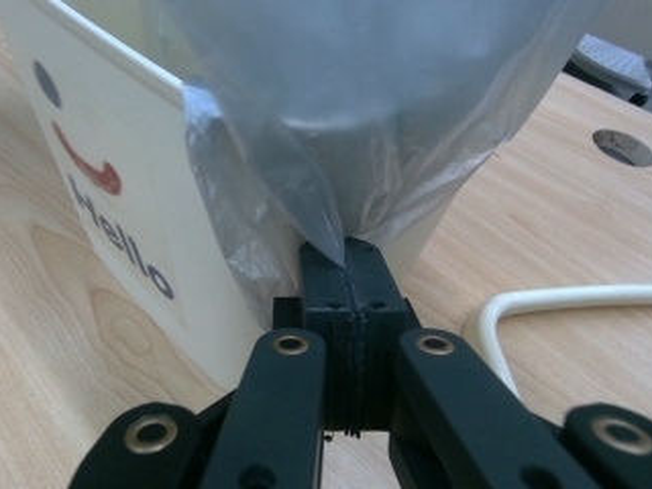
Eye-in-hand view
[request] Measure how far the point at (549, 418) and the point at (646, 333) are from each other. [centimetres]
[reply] Around 9.0 centimetres.
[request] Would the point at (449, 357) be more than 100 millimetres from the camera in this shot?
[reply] no
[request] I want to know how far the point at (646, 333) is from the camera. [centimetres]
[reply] I'd estimate 25.1 centimetres.
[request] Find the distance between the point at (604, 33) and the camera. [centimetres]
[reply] Estimated at 129.1 centimetres.
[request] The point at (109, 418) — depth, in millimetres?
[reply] It's about 172 millimetres away.
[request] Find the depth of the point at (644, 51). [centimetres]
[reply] Somewhere near 125.6 centimetres.
